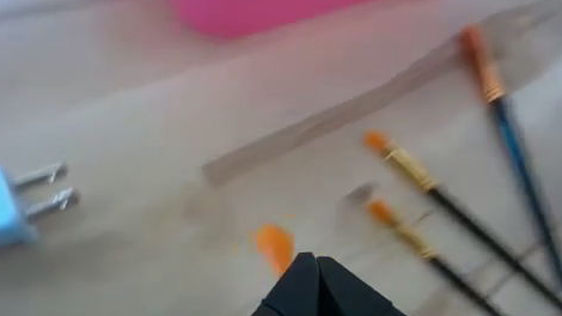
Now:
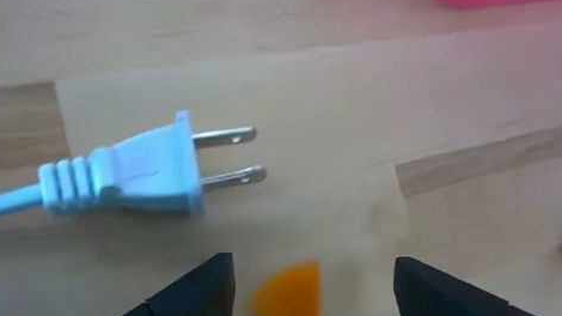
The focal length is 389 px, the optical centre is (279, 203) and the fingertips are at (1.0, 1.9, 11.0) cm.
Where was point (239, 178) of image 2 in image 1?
[58, 205]
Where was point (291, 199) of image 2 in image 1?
[117, 212]
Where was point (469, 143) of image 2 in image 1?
[259, 137]
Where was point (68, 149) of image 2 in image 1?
out of view
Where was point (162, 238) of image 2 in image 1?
[8, 267]
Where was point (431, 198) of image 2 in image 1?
[237, 183]
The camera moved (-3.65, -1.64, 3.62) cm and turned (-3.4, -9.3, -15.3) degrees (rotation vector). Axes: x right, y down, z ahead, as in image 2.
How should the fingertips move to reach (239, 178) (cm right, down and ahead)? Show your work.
In image 1: (58, 205)
Lens distortion: small
Without the rotation = (58, 205) rotated by (3.4, 9.3, 15.3) degrees = (143, 136)
Parallax in x = 143 − 239 = -96 px
Pixels from centre = 143 − 279 = -136 px
Depth = (focal length × move right − pixels from centre × move ahead) ÷ parallax = (389 × (-3.65) − (-136) × 3.62) ÷ (-96) = (-1419.85 − (-492.32)) ÷ (-96) = -927.53 ÷ (-96) = 9.7 cm
Right of the camera = (x − centre x) × depth ÷ focal length = (239 − 279) × 9.7 ÷ 389 = -1.0 cm
Down from the camera = (y − centre y) × depth ÷ focal length = (178 − 203) × 9.7 ÷ 389 = -0.6 cm
Offset = (right, down, depth) − fingertips = (-1.0, -0.6, 9.7) − (1.0, 1.9, 11.0) = (-2.0, -2.5, -1.3) cm
Is that point where the fingertips would close? no
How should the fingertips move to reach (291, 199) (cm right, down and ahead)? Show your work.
In image 1: (117, 212)
Lens distortion: small
Without the rotation = (117, 212) rotated by (3.4, 9.3, 15.3) degrees = (192, 156)
Parallax in x = 192 − 291 = -99 px
Pixels from centre = 192 − 279 = -87 px
Depth = (focal length × move right − pixels from centre × move ahead) ÷ parallax = (389 × (-3.65) − (-87) × 3.62) ÷ (-99) = (-1419.85 − (-314.94)) ÷ (-99) = -1104.91 ÷ (-99) = 11.2 cm
Right of the camera = (x − centre x) × depth ÷ focal length = (291 − 279) × 11.2 ÷ 389 = 0.3 cm
Down from the camera = (y − centre y) × depth ÷ focal length = (199 − 203) × 11.2 ÷ 389 = -0.1 cm
Offset = (right, down, depth) − fingertips = (0.3, -0.1, 11.2) − (1.0, 1.9, 11.0) = (-0.7, -2.0, 0.2) cm
Is that point where the fingertips would close? no
